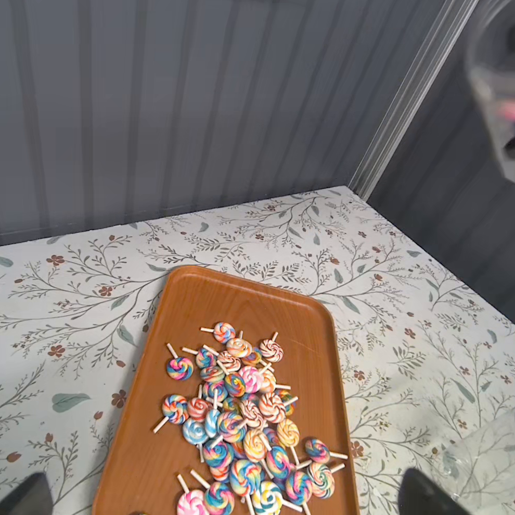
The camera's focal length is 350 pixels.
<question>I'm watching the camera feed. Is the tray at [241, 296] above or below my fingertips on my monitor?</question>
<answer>The tray at [241, 296] appears above the fingertips in the image.</answer>
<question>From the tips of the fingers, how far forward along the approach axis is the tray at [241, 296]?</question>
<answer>Close to 34 cm.</answer>
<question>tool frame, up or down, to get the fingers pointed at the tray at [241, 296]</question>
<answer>You'd move down.</answer>
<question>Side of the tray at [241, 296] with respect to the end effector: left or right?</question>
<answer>I'm going with right.</answer>
